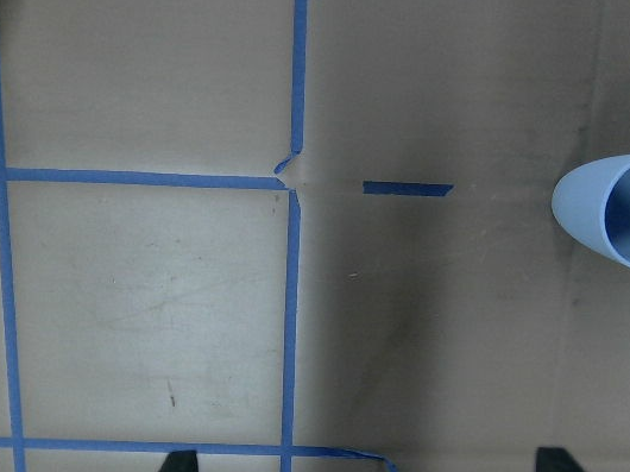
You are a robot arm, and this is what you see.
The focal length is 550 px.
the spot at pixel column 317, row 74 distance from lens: 44.0 cm.
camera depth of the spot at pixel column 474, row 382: 47.8 cm.
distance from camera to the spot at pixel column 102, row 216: 46.0 cm.
